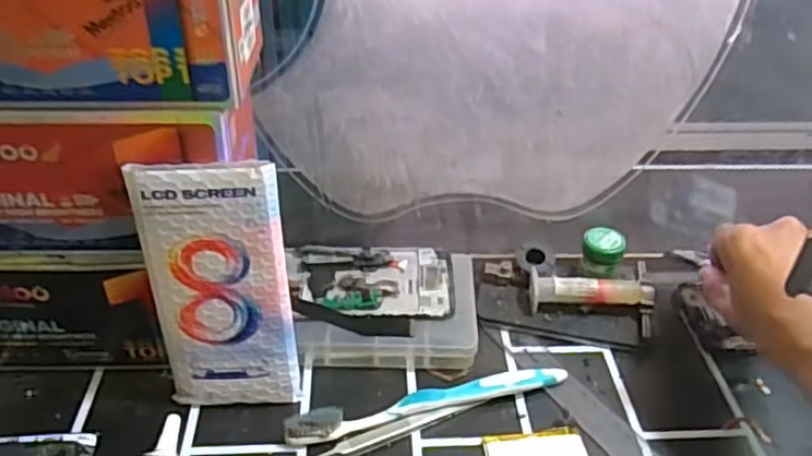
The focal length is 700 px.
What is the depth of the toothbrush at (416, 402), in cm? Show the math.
Edge pixels: (284, 439), (564, 369)
Actual span parallel to the image plane ≈ 18.6 cm
Span in pixels = √((564 − 284)² + (439 − 369)²) = 289 px
Distance = focal length × actual span / span in pixels = 700 × 18.6 / 289 = 45.1 cm
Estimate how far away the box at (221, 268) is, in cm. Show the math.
Edge pixels: (198, 164), (226, 404)
Actual span parallel to the image plane ≈ 14.5 cm
Span in pixels = √((226 − 198)² + (404 − 164)²) = 242 px
Distance = focal length × actual span / span in pixels = 700 × 14.5 / 242 = 41.9 cm
